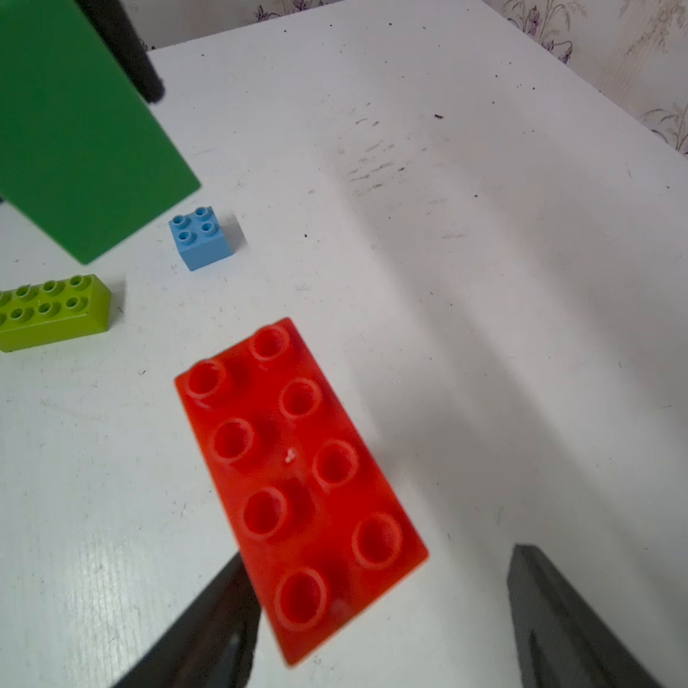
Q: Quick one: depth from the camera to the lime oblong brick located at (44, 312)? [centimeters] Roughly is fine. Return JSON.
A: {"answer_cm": 24}
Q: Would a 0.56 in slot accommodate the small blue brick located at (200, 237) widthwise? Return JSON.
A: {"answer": false}
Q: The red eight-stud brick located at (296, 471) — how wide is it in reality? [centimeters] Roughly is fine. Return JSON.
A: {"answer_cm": 3}
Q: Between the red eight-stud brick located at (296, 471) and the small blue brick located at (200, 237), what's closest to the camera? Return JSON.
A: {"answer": "red eight-stud brick"}
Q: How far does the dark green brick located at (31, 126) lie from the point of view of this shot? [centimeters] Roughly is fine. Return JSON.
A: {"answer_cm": 7}
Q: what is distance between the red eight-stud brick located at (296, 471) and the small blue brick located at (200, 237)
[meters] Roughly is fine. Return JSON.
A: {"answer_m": 0.24}
